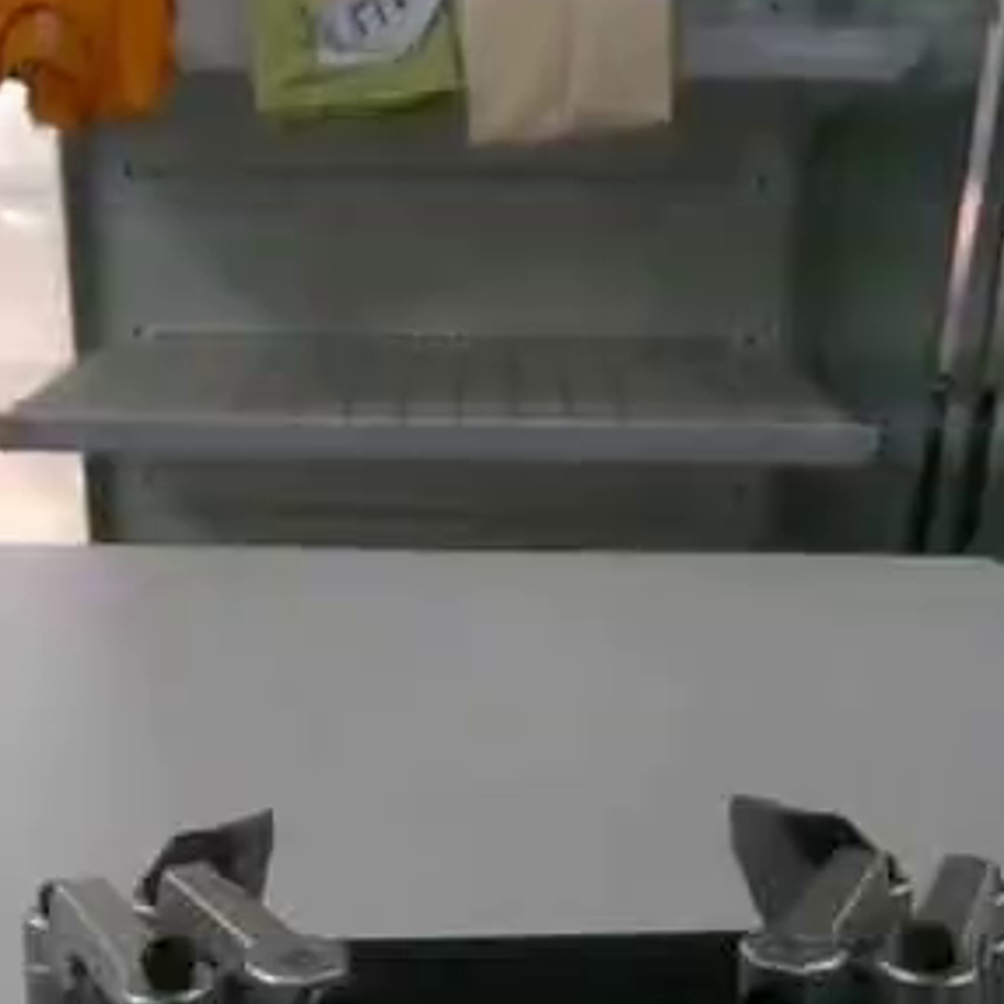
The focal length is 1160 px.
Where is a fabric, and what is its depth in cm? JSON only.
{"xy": [564, 12], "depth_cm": 103.8}
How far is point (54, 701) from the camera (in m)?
0.48
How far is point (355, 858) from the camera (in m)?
0.38
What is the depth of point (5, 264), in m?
1.71
